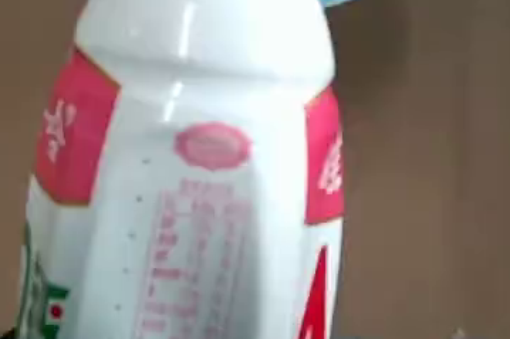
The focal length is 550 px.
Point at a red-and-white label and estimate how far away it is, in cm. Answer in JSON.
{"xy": [83, 98], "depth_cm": 8.4}
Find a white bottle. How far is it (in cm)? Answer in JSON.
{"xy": [181, 254], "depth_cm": 8.1}
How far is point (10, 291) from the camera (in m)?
0.246
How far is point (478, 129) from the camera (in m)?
0.220
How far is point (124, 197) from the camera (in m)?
0.081
